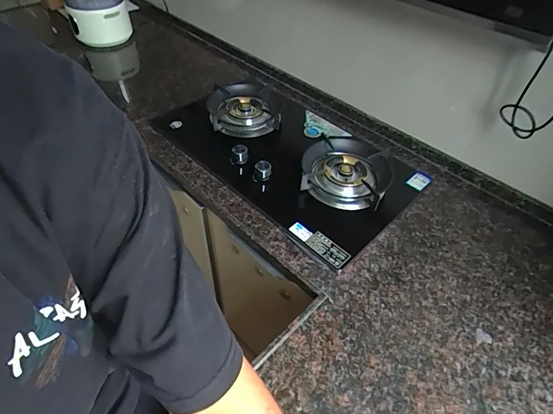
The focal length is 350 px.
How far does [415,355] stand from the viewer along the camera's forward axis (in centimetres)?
65.1

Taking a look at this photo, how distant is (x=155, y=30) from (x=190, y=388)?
65.04 inches

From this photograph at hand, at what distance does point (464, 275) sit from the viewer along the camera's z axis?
0.776 m

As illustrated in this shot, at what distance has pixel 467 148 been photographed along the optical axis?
1.096 m

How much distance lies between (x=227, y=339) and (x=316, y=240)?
53.1cm

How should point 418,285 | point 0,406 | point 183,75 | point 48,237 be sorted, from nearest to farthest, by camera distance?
point 48,237 < point 0,406 < point 418,285 < point 183,75

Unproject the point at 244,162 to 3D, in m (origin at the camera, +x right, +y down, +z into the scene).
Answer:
(-0.087, -0.121, 0.955)

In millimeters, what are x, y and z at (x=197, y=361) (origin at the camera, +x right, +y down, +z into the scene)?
(-56, 110, 249)

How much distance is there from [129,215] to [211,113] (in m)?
0.875

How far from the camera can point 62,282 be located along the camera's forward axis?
21.9 centimetres

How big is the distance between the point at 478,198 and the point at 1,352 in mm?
1039

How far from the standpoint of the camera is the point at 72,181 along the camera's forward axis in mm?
199

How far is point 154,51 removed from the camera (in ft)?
4.782

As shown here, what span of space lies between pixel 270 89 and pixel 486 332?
102.8 cm

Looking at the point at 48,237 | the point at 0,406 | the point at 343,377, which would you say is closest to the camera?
the point at 48,237

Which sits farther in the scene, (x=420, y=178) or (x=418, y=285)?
(x=420, y=178)

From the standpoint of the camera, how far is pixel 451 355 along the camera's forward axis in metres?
0.656

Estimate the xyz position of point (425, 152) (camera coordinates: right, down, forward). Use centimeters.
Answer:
(43.4, -15.8, 101.8)

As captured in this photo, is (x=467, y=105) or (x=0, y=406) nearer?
(x=0, y=406)

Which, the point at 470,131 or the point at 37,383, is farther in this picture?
the point at 470,131

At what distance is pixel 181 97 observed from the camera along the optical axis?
4.520 feet

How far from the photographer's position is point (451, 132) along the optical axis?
105.1 centimetres

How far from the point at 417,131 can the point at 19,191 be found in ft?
3.689
